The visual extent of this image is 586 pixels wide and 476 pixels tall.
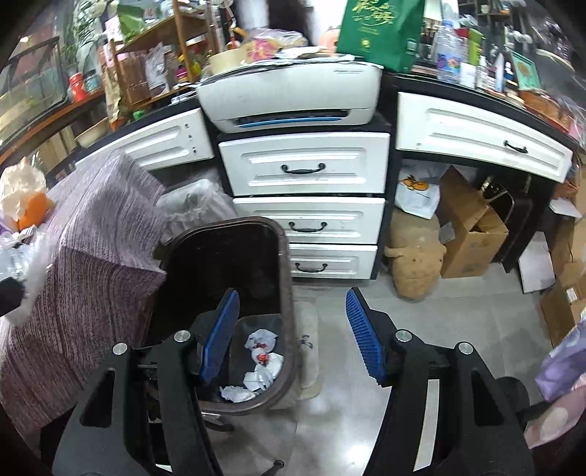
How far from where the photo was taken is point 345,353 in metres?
0.67

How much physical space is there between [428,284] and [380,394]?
416mm

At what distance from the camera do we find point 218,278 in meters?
0.45

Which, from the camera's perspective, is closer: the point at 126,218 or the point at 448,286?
the point at 126,218

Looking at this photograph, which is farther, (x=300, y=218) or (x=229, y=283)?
(x=300, y=218)

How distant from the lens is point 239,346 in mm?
502

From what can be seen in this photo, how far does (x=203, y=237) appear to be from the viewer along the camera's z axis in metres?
0.38

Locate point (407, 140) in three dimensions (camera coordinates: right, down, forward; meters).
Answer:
(0.269, -0.232, 0.454)

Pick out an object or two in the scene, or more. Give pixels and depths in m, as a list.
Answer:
- trash bin (281,256): 0.303 m
- drawers (304,165): 0.547 m

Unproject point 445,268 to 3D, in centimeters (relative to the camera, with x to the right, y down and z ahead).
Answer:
(62.9, 12.9, 77.9)

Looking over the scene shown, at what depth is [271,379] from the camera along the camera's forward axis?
41.3cm

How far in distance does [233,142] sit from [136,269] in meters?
0.41

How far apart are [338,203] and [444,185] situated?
21.91 inches

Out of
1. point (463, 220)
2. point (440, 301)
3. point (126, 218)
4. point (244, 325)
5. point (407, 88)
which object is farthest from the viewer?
point (440, 301)

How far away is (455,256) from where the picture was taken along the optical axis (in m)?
0.70

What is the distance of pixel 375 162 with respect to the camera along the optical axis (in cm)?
51.1

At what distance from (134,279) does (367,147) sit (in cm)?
52.9

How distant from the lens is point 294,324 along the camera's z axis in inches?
9.22
